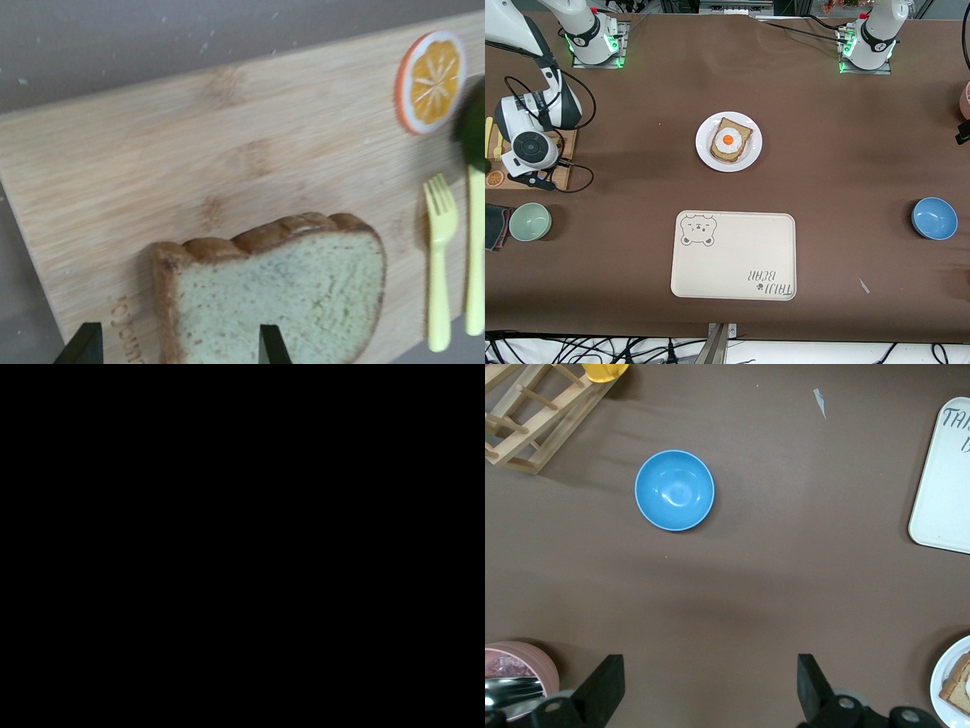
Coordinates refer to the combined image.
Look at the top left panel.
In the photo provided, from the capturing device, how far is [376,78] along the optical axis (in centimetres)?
22.7

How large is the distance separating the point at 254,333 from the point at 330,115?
0.120 metres

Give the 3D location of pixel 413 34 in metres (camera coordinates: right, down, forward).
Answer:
(0.094, -0.082, 0.233)

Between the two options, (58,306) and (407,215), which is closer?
(58,306)

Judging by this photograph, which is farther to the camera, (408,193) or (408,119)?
(408,193)

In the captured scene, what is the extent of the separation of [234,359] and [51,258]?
105mm

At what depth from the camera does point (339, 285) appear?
0.753 feet

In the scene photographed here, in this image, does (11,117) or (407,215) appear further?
(407,215)

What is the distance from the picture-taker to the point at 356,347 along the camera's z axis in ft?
0.833

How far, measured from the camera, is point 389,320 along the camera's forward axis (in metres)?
0.296

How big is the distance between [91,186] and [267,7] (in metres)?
0.119

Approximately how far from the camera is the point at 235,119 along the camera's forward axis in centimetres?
18.8

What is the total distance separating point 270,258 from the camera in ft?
0.643

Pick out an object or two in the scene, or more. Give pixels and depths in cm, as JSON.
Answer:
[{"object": "pale bamboo cutting board", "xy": [217, 176], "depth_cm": 19.0}, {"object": "yellow plastic fork", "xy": [436, 259], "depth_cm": 29.6}]

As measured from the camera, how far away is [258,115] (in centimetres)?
19.4

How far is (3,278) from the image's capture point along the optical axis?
16.2 centimetres

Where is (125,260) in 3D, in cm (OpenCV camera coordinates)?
(-5.2, 3.5, 17.5)

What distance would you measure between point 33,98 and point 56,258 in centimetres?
6.5
